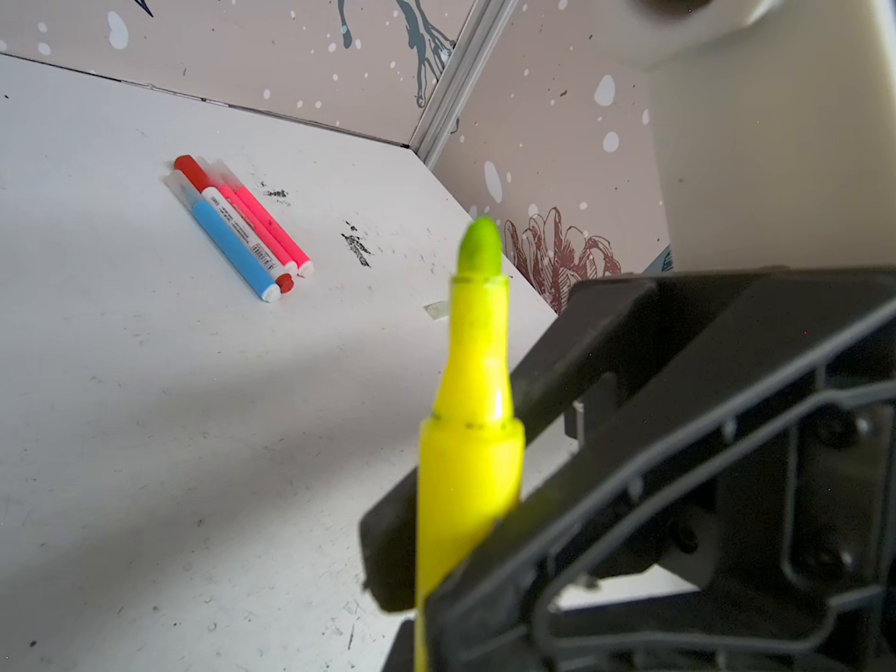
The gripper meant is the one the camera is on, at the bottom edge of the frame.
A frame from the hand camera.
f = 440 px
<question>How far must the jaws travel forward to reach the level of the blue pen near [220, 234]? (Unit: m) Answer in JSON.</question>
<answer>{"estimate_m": 0.305}</answer>
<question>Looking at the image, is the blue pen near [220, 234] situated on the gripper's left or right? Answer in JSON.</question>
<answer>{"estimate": "left"}</answer>
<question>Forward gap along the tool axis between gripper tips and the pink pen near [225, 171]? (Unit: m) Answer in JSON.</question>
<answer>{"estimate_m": 0.380}</answer>
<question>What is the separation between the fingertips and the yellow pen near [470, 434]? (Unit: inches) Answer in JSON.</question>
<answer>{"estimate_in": 2.3}</answer>
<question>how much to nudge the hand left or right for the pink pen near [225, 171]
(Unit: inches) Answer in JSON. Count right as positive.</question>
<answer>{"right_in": -8.0}</answer>
